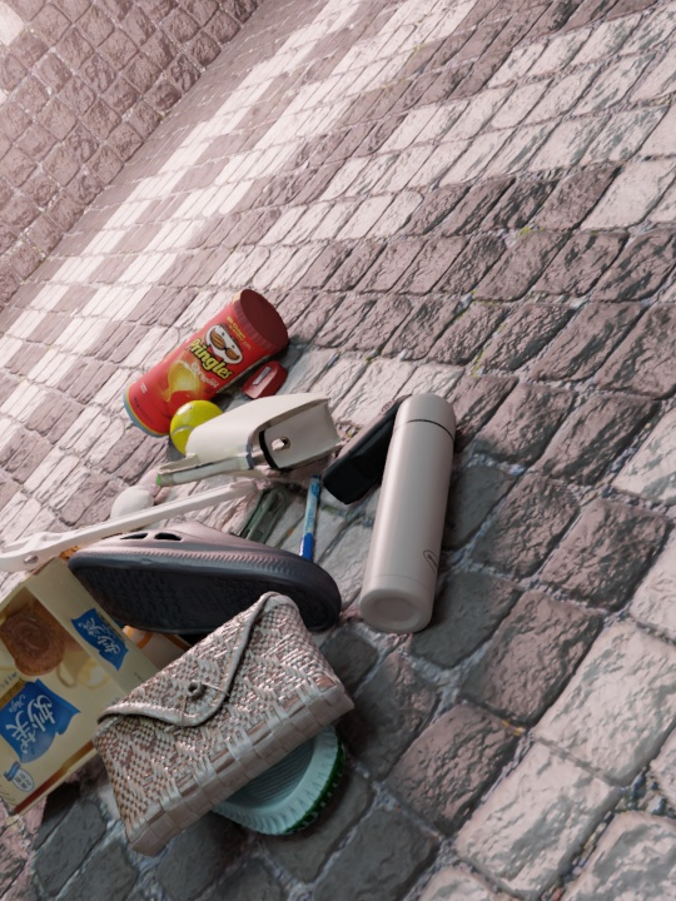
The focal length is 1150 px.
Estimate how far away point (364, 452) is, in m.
0.99
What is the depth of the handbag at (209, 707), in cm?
82.0
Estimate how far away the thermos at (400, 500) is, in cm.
89.9
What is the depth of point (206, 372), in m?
1.38
